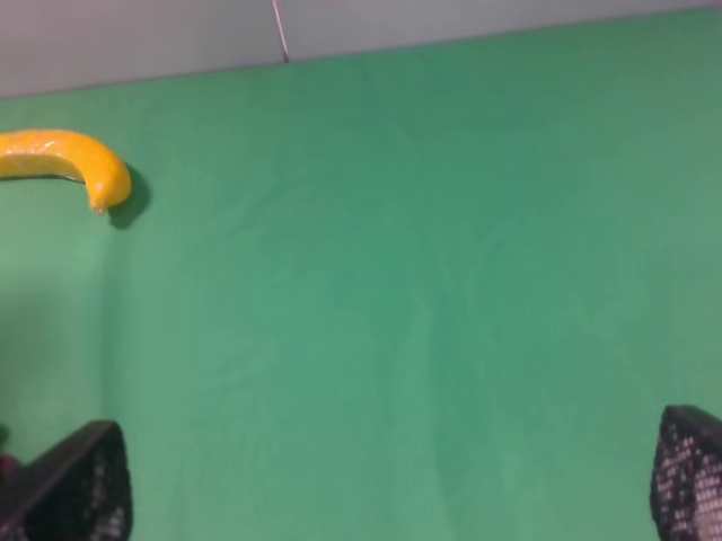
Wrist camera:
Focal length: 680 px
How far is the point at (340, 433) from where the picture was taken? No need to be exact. Somewhere near 0.40 meters.
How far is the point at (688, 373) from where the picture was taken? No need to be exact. Somewhere near 0.41 meters.
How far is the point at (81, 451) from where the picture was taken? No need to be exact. Somewhere near 0.10 meters.
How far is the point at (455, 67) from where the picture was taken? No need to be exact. Somewhere near 0.64 meters.
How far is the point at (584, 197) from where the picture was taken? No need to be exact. Somewhere near 0.51 meters.
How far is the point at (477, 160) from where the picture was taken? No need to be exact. Somewhere near 0.55 meters.
